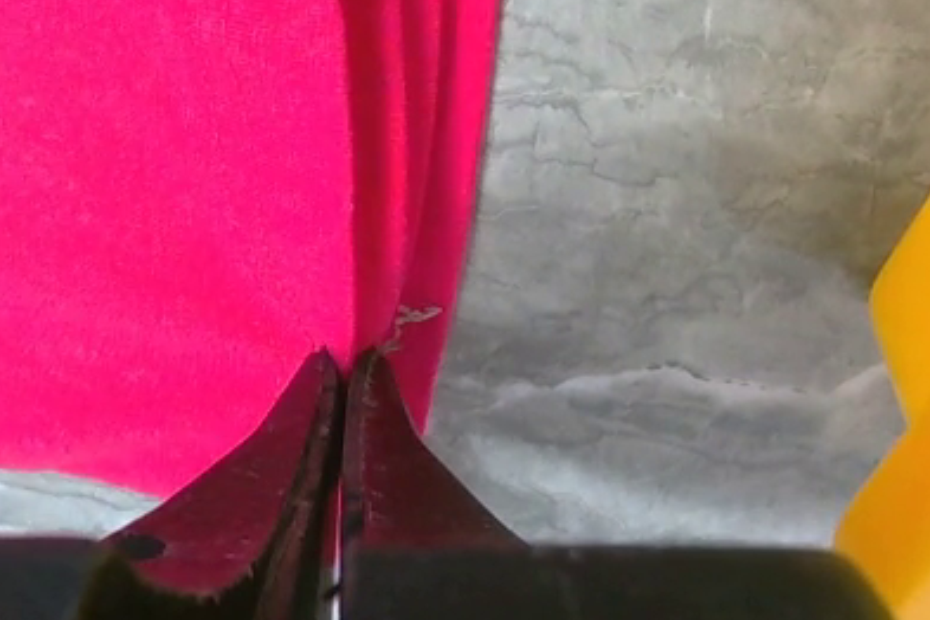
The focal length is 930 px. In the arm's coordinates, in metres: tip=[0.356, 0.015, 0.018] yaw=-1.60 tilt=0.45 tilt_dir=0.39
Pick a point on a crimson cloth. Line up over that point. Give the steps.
Crimson cloth: pixel (48, 34)
Going straight down, the gripper lands at: (355, 355)
Error right in the image ≈ -0.045 m
Error up in the image ≈ 0.052 m
Image right, in the arm's axes = (cos(yaw), sin(yaw)) = (cos(-1.60), sin(-1.60)) = (-0.029, -1.000)
Image up, in the arm's axes = (-sin(yaw), cos(yaw)) = (1.000, -0.029)
Move = error right * image right + error up * image up = -0.045 * (-0.029, -1.000) + 0.052 * (1.000, -0.029) = (0.053, 0.043) m
Goal = tip + move = (0.356, 0.015) + (0.053, 0.043) = (0.409, 0.058) m
Length of the move = sqrt(0.053^2 + 0.043^2) = 0.068 m
Lined up before the move (within 0.02 m)? 0.068 >= 0.02, so no
